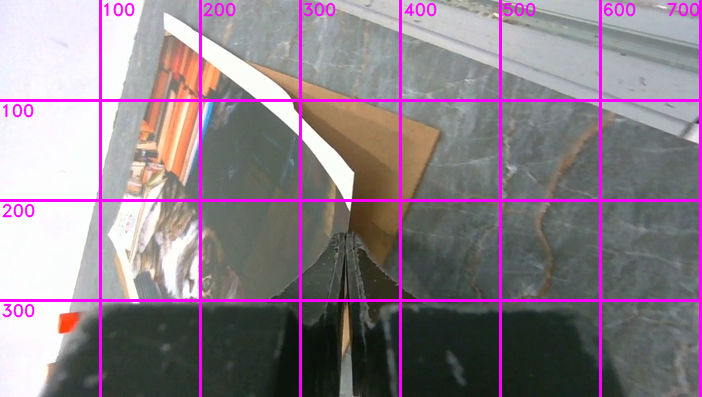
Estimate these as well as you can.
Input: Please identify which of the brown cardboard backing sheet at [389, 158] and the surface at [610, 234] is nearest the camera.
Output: surface at [610, 234]
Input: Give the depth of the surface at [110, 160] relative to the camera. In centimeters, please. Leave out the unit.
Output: 56.6
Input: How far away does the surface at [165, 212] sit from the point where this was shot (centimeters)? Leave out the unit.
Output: 35.2
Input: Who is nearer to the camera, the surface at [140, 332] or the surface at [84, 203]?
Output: surface at [140, 332]
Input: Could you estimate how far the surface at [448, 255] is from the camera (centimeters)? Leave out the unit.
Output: 13.2
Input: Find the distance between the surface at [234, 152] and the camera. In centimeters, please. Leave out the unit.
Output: 26.2
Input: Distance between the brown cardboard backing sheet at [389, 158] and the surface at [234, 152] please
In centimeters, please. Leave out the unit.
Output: 14.7
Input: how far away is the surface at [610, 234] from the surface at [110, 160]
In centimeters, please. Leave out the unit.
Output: 65.5
